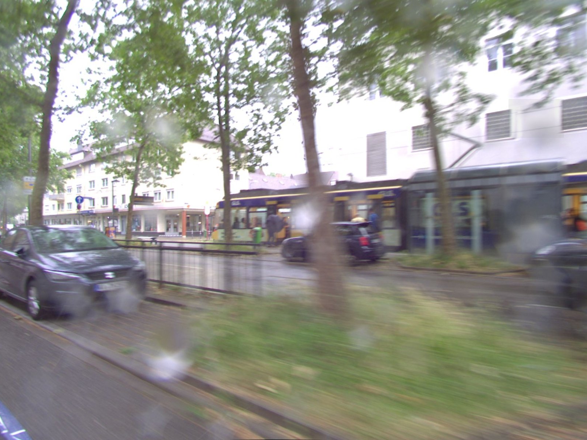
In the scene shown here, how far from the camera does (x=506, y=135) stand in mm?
19895

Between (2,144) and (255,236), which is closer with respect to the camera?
(255,236)

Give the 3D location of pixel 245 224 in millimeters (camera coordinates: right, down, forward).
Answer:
(-2716, 241, 20666)

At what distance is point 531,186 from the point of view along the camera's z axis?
11951mm

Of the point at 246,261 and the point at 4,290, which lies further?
the point at 246,261

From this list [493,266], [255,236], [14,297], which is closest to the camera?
[14,297]

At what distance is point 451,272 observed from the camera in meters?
10.1

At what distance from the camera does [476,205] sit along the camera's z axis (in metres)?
13.3

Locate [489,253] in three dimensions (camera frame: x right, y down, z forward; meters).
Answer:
(5.83, 0.97, 11.15)

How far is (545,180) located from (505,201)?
42.6 inches

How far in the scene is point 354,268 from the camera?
11672mm

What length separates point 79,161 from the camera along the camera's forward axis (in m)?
61.0

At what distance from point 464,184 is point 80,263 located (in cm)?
1067

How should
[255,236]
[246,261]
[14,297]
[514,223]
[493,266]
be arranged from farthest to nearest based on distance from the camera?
[255,236]
[246,261]
[514,223]
[493,266]
[14,297]

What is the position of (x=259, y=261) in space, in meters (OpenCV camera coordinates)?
(-1.31, 1.58, 14.12)

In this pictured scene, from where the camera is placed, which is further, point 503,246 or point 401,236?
point 401,236

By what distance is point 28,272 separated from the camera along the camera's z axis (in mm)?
5578

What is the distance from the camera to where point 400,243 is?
15.0 metres

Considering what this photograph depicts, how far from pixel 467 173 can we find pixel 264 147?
8833mm

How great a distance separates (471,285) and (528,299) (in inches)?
78.1

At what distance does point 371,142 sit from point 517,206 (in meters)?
14.5

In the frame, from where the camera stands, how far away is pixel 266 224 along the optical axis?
59.8ft

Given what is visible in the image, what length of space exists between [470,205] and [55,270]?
36.1ft
